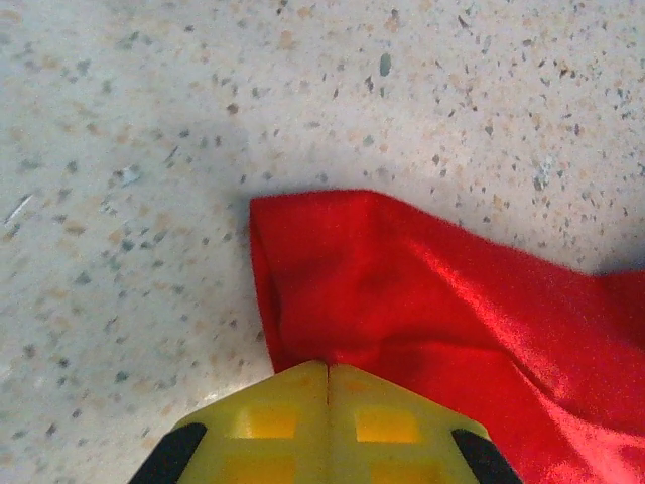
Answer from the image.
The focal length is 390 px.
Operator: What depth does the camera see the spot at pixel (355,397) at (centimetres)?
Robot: 7.3 cm
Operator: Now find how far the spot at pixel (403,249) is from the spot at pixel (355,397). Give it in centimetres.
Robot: 4.8 cm
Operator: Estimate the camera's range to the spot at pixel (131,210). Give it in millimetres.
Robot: 88 mm
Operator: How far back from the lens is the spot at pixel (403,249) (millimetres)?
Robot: 109 mm
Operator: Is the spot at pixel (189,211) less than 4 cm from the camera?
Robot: No
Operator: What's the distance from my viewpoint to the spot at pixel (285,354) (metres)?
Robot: 0.103 m
